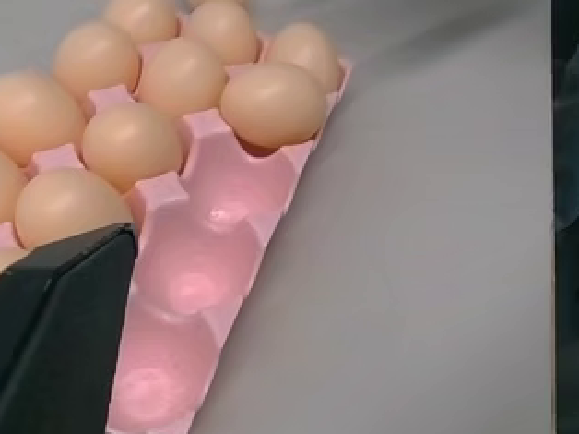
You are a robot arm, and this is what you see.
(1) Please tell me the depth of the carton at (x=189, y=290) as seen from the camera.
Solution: about 10.7 inches
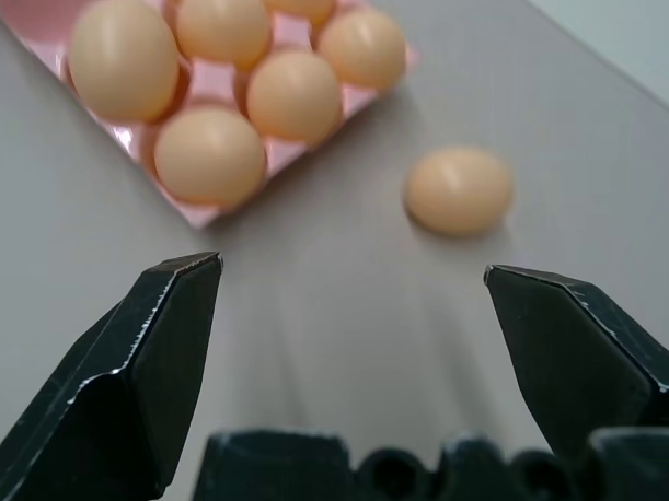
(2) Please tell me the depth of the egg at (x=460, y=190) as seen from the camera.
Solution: about 7.1 inches
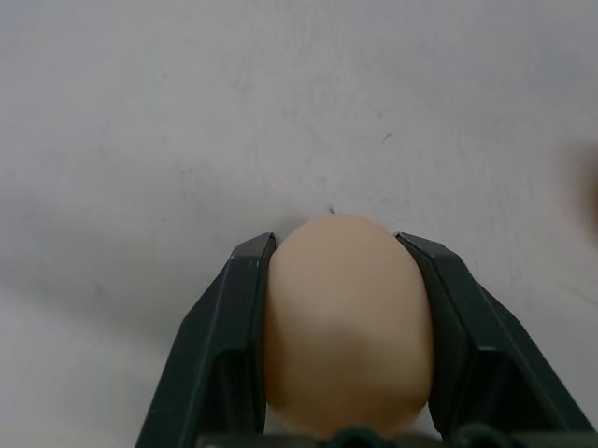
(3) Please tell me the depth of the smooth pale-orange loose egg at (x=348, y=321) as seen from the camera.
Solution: about 2.7 inches
